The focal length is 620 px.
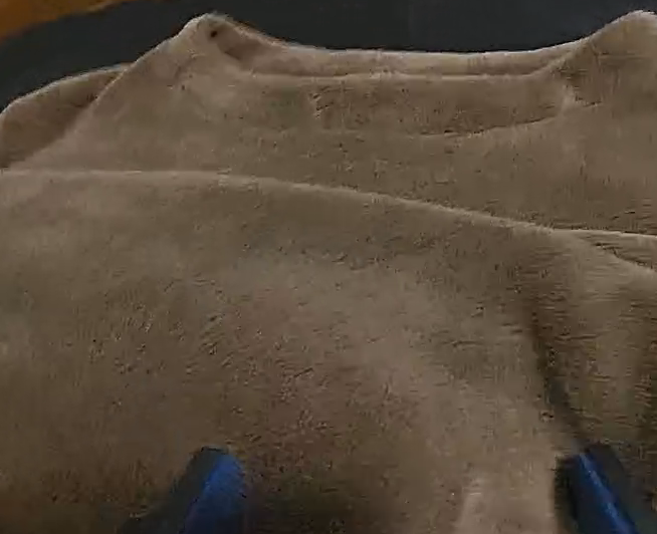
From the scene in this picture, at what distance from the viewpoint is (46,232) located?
7.63 inches

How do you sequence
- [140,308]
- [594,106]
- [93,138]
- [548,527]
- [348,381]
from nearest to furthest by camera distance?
[548,527]
[348,381]
[140,308]
[594,106]
[93,138]

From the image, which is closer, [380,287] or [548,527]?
[548,527]

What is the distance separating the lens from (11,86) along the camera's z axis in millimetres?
442

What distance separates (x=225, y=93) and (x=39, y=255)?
5.20 inches

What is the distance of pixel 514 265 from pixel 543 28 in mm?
201

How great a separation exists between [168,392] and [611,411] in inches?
3.71

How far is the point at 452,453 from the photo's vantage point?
0.108 meters

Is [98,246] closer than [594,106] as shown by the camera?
Yes

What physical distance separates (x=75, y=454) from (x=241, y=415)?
0.043 metres

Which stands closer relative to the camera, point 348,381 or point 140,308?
point 348,381

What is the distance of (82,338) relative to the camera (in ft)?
0.505

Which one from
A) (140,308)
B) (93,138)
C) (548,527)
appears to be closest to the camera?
(548,527)

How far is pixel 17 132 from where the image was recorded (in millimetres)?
315

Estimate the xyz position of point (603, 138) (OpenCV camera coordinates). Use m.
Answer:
(0.099, -0.048, 0.207)

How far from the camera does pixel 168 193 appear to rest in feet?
0.614

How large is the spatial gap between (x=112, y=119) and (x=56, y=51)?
0.729 feet

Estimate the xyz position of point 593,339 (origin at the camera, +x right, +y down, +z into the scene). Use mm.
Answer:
(55, 15, 119)

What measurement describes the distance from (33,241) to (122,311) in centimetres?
6.2

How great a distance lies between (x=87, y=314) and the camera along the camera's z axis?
16.0cm

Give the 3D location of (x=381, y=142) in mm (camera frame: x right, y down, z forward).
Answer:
(20, -48, 235)

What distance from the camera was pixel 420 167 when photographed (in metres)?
0.219

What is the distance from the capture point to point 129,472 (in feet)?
0.403
